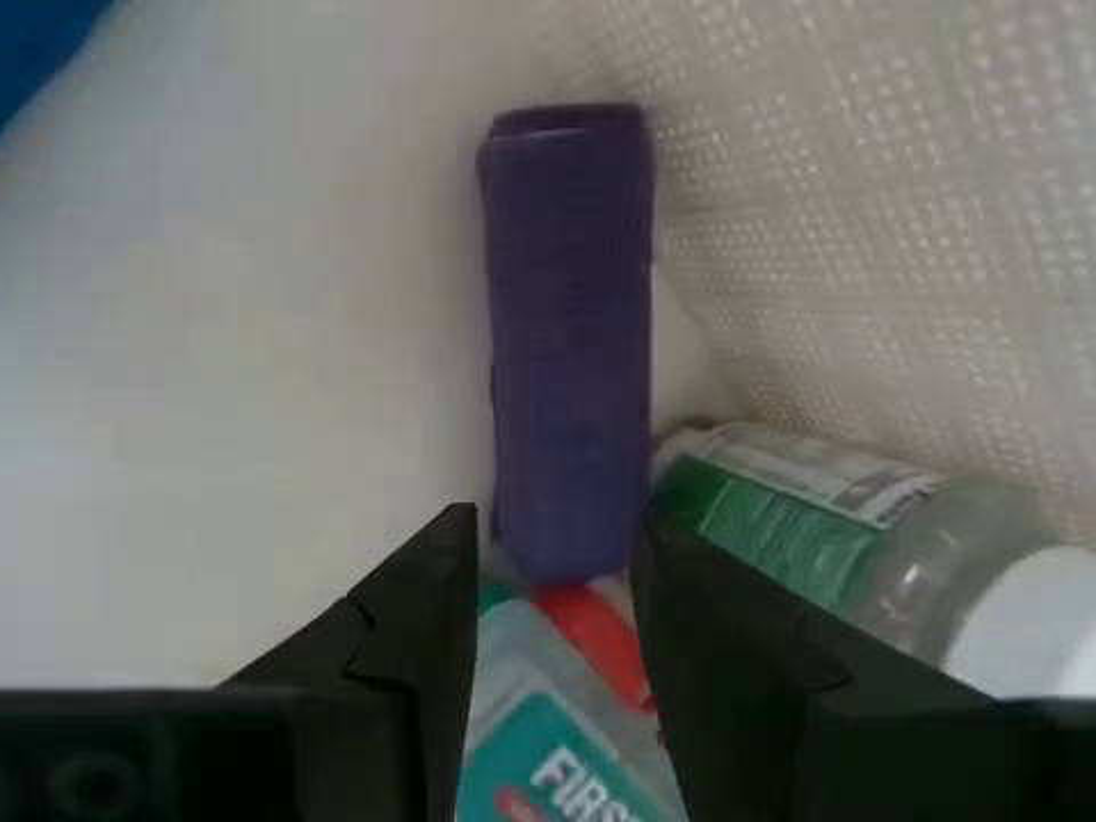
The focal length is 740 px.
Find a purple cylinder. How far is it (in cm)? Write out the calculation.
Location: (567, 163)
Endpoints: (563, 108), (586, 578)
Apparent size = √((586 − 563)² + (578 − 108)²) = 471 px
Actual size ≈ 10.3 cm
Depth = focal length × actual size / apparent size = 740 × 10.3 / 471 = 16.2 cm
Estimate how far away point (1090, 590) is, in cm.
11.8
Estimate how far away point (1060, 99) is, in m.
0.100
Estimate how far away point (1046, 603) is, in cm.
12.0
